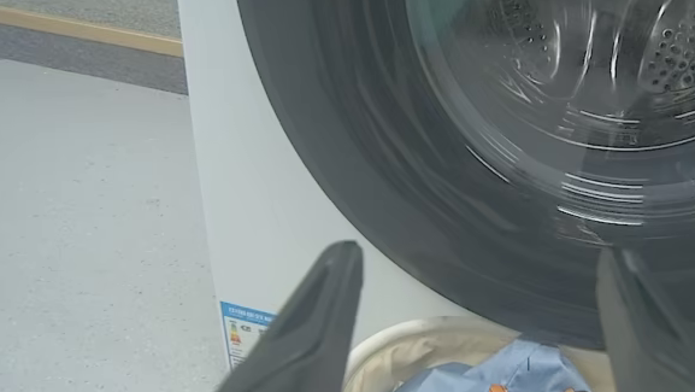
Question: I'd like the distance from the camera to the large round washing machine door seen at <306, 79>. Give it in cm.
Answer: approximately 39.4 cm

Question: Is pixel <678, 388> nearer to the point the photo was taken from than pixel <51, 95>?
Answer: yes

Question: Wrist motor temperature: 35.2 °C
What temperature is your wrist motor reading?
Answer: 35.2 °C

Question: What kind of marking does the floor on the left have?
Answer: The pale floor has small, faint speckles.

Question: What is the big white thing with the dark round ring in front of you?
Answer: It is a front-loading washing machine.

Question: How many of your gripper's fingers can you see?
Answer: Two of my gripper's fingers are in view.

Question: Which is farther out, pixel <539, 144> or pixel <19, 105>?
Answer: pixel <19, 105>

Question: Kindly provide the distance between pixel <328, 150> and the large round washing machine door seen at <306, 79>. Give it in cm.
Answer: approximately 4.9 cm

